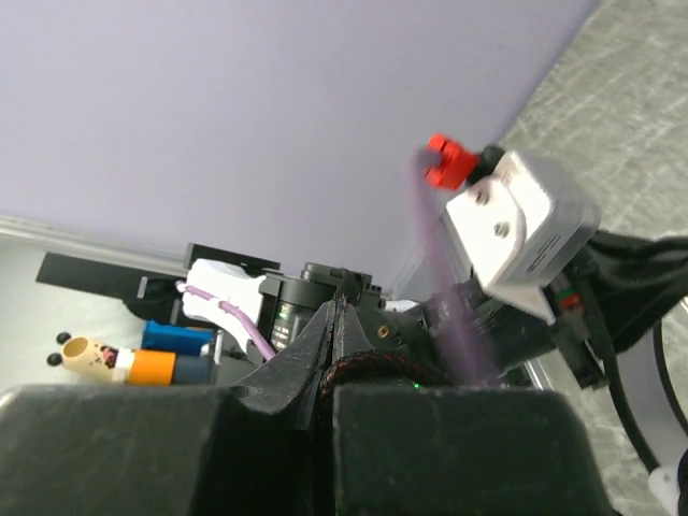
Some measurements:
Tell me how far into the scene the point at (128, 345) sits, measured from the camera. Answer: I'd say 2802 millimeters.
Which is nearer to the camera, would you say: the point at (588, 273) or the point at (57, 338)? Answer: The point at (588, 273).
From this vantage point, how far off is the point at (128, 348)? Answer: I'd estimate 2777 millimeters.
